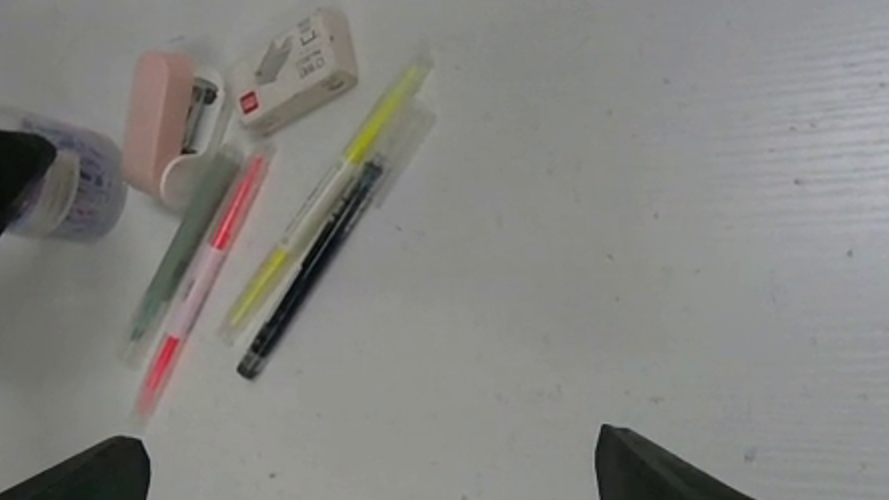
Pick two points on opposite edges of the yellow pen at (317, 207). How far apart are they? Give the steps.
Actual size ~ 15.5 cm
Edge pixels: (224, 339), (428, 52)
Size in pixels = sqrt((428 - 224)**2 + (339 - 52)**2) = 352 px
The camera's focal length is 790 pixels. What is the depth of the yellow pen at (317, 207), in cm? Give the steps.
Distance from the camera = focal length * actual size / size in pixels = 790 * 15.5 / 352 = 34.8 cm
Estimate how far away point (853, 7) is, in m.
0.246
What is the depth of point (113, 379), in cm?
40.2
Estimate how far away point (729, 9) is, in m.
0.264
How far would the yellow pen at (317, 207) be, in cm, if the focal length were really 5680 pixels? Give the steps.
Distance from the camera = focal length * actual size / size in pixels = 5680 * 15.5 / 352 = 250.1 cm
